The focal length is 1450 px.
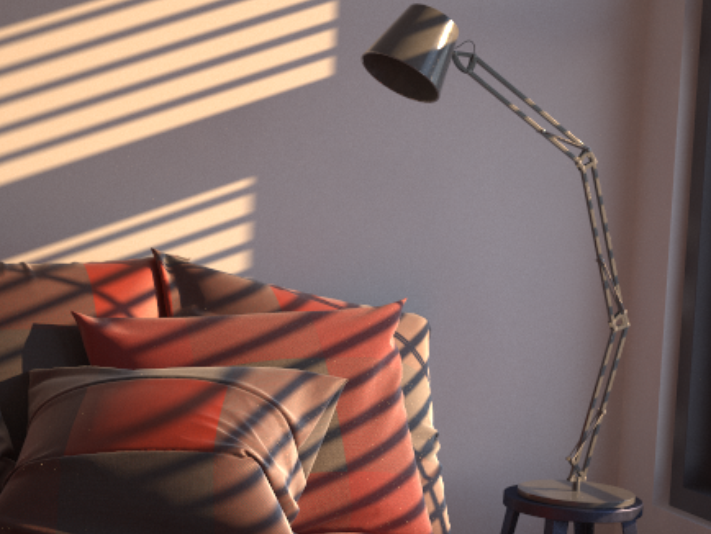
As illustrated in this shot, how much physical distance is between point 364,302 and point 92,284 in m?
0.81

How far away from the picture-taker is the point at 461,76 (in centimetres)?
383

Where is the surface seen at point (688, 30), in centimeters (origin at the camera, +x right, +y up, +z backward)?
(86, 61, -382)

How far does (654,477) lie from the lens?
3.86 m

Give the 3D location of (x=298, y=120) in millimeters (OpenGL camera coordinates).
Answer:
(-145, 372, -3695)

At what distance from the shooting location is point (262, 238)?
3683mm

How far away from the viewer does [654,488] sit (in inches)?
152

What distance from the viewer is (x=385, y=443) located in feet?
9.86

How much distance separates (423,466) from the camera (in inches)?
131

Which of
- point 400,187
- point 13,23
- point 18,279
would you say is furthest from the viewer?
point 400,187

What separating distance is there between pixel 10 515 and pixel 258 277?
49.9 inches

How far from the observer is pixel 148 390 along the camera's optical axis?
108 inches

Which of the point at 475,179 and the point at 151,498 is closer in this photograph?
the point at 151,498

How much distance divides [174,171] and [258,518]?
1.31m

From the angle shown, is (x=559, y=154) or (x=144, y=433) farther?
(x=559, y=154)

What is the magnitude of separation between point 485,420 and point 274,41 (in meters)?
1.15

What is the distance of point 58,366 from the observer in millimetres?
3091

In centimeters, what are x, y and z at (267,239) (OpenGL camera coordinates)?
(-22, 7, -369)

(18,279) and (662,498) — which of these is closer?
(18,279)

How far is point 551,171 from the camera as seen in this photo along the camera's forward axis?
3.93 metres

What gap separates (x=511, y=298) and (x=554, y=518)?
2.36ft

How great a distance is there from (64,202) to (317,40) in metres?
0.76

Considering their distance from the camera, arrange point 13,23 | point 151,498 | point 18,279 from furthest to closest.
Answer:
point 13,23 > point 18,279 > point 151,498
